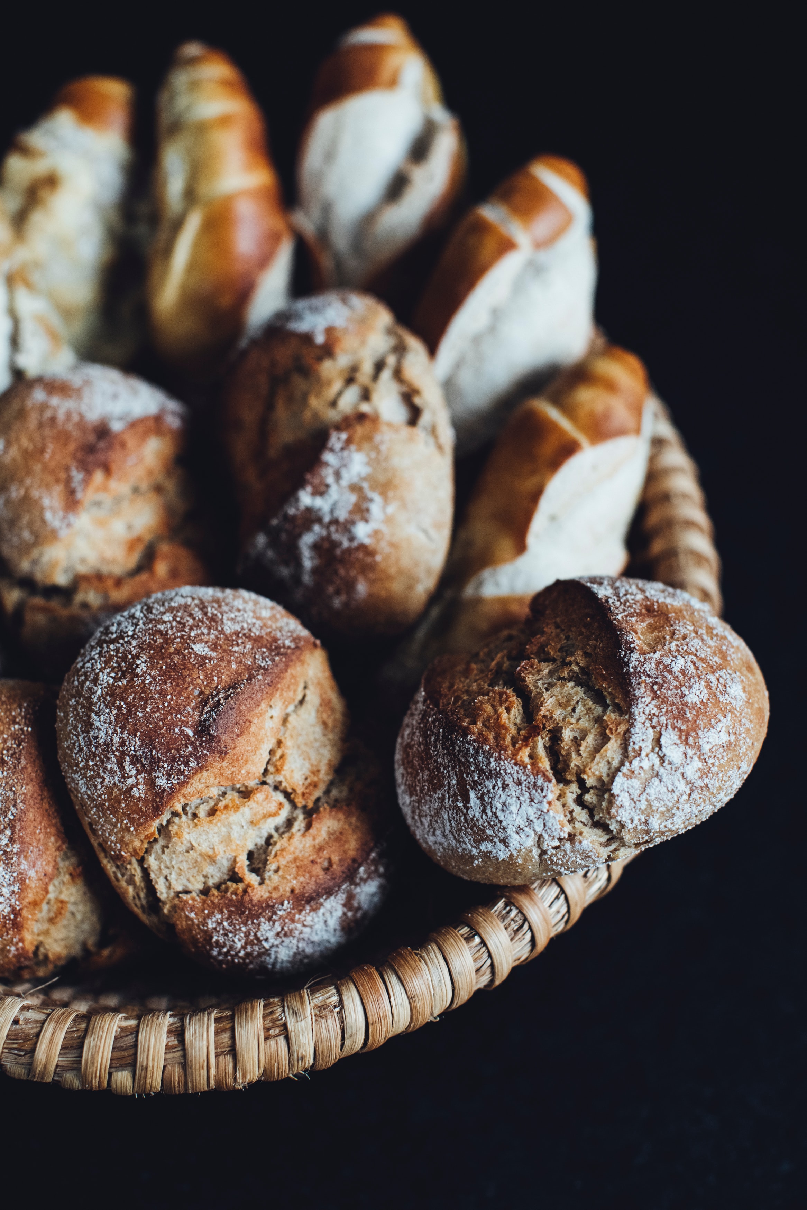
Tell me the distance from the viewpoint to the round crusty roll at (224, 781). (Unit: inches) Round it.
The depth is 13 inches.
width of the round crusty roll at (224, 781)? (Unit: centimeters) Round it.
The round crusty roll at (224, 781): about 7 centimeters.
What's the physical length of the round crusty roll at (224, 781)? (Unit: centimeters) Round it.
Roughly 10 centimeters.
